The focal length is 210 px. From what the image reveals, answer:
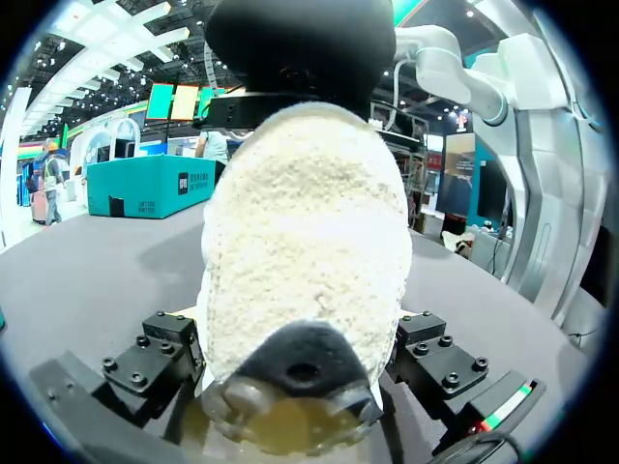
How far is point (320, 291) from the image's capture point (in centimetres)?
5.0

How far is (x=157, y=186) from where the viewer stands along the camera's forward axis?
1.132 ft

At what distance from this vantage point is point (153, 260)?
0.652 feet

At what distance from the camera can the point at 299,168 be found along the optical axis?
0.182 ft

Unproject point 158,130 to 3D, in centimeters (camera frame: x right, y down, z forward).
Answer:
(-383.2, -267.8, 388.9)

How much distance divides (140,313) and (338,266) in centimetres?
16.1

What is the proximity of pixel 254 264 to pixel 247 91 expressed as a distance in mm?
93

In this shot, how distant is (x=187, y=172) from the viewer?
0.461 metres

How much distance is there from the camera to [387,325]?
53 millimetres

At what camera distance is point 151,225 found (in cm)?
32.1

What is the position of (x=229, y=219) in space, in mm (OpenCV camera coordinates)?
(-21, -3, 55)

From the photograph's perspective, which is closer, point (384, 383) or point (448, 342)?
point (448, 342)

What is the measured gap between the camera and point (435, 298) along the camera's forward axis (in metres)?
0.181

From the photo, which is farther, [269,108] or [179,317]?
[269,108]

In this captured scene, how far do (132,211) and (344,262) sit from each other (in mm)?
501

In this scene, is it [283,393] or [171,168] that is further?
[171,168]

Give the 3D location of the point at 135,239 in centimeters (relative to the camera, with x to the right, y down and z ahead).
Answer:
(-27.0, 1.2, 24.8)

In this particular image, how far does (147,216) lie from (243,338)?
455mm

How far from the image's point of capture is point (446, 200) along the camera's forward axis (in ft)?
10.407

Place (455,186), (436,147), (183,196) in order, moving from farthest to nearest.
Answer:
(436,147)
(455,186)
(183,196)

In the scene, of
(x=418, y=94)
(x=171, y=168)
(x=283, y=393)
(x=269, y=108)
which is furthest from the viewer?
(x=418, y=94)

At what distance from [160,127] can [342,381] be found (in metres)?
6.082

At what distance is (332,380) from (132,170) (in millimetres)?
506
